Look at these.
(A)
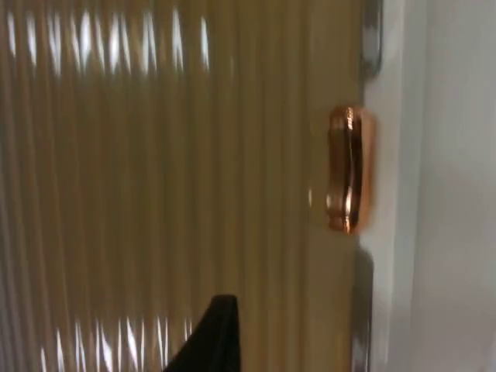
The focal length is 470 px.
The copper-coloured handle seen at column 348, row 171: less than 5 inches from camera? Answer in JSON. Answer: {"estimate": false}
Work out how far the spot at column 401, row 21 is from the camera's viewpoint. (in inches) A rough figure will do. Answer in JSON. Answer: {"estimate_in": 7}
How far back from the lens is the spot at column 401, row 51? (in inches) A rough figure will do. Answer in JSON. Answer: {"estimate_in": 7}
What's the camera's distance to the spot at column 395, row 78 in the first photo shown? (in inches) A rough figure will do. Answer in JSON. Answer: {"estimate_in": 7}
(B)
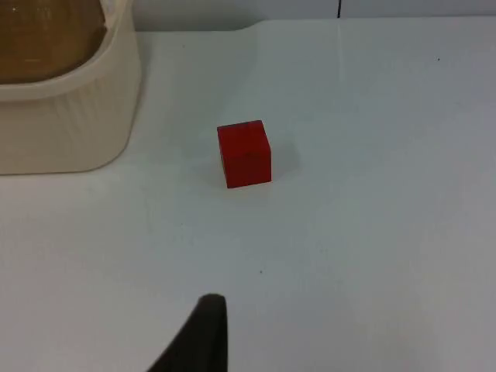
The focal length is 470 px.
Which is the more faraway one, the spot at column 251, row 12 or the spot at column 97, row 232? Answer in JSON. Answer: {"estimate": "spot at column 251, row 12"}
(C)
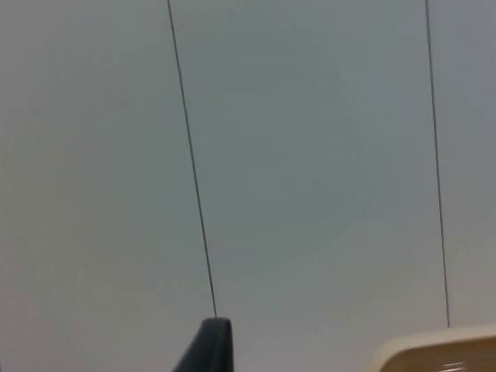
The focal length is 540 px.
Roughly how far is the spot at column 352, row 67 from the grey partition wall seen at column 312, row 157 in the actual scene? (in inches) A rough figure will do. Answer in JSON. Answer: {"estimate_in": 6}
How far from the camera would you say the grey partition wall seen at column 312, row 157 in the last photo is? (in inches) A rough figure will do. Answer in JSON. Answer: {"estimate_in": 33}
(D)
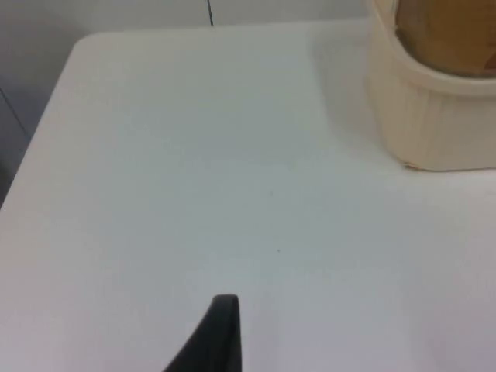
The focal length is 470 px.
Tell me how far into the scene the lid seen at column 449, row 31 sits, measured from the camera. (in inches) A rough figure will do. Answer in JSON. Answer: {"estimate_in": 17}
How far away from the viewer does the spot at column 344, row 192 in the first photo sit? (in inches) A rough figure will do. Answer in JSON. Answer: {"estimate_in": 7}
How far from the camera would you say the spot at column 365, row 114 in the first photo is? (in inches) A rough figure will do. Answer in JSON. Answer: {"estimate_in": 7}
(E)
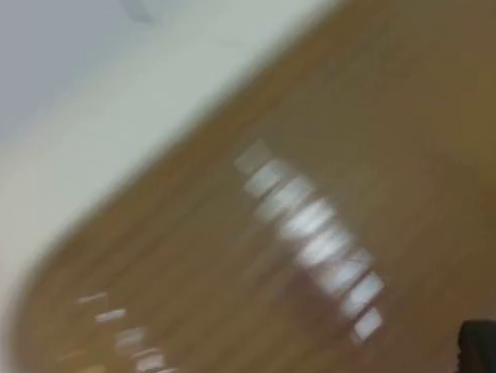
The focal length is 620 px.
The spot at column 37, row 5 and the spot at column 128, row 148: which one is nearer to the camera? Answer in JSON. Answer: {"estimate": "spot at column 128, row 148"}
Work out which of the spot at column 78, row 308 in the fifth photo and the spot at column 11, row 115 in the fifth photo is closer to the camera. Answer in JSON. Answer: {"estimate": "spot at column 78, row 308 in the fifth photo"}
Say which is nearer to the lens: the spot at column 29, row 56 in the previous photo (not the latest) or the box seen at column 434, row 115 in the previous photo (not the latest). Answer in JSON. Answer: {"estimate": "box seen at column 434, row 115 in the previous photo (not the latest)"}
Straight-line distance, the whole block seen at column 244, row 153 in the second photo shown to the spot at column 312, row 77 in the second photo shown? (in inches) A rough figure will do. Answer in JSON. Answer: {"estimate_in": 8}
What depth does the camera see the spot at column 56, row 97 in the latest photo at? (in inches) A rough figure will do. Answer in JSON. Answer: {"estimate_in": 18}
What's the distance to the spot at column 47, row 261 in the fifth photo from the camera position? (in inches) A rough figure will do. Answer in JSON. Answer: {"estimate_in": 8}
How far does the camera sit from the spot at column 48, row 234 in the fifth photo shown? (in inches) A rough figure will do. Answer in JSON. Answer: {"estimate_in": 8}
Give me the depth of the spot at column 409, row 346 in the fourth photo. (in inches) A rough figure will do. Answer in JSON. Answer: {"estimate_in": 15}
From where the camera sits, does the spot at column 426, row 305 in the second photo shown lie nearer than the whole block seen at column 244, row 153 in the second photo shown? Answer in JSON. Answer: {"estimate": true}
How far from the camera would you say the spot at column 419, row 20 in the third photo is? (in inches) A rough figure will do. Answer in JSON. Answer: {"estimate_in": 31}
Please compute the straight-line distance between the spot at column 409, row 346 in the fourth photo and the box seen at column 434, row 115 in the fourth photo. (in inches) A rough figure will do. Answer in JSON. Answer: {"estimate_in": 9}
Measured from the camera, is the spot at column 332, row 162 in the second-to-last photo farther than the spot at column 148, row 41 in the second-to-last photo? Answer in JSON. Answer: {"estimate": false}
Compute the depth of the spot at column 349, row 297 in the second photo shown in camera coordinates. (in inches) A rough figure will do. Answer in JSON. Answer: {"estimate_in": 16}
